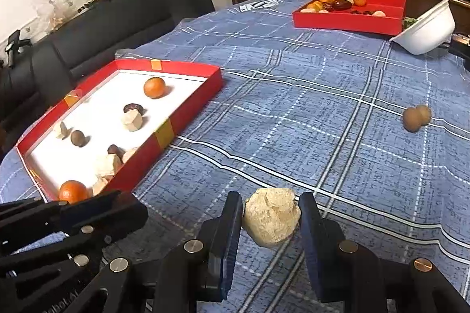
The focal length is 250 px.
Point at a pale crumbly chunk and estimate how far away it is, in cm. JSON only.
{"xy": [272, 217], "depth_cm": 10.4}
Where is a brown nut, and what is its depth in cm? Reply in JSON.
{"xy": [416, 118], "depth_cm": 23.4}
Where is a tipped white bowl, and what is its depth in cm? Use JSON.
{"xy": [428, 33], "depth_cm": 31.0}
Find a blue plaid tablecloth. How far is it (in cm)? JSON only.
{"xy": [394, 160], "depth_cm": 21.9}
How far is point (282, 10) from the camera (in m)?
0.59
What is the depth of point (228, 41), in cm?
46.8
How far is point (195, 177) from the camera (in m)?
0.23
